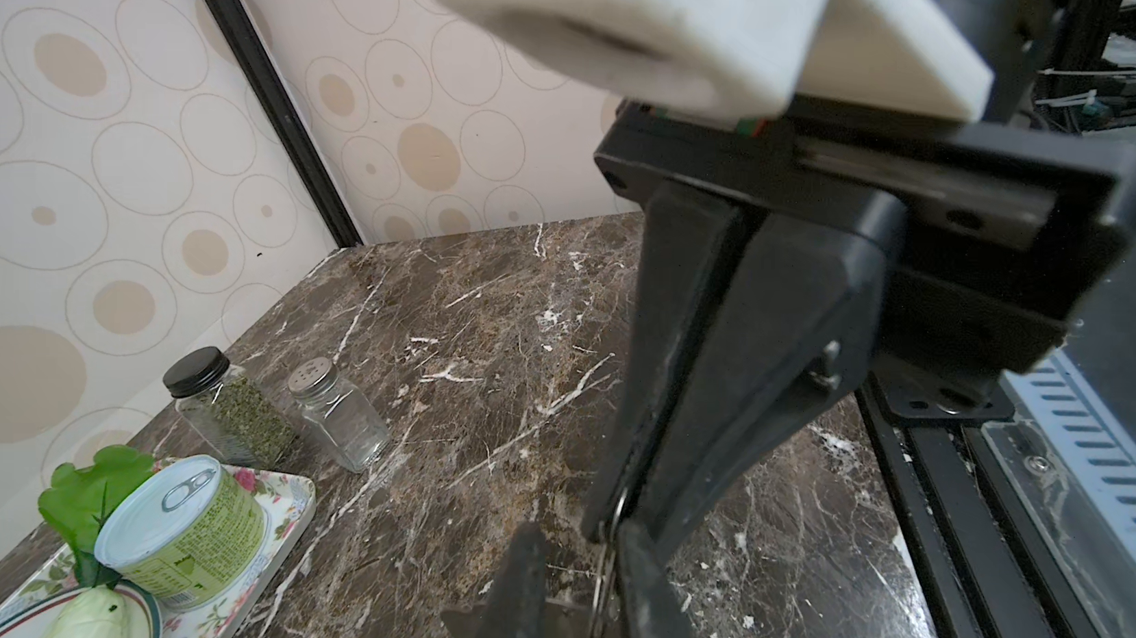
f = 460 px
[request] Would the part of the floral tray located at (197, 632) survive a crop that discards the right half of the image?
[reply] yes
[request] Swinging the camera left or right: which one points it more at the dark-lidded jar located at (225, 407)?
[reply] left
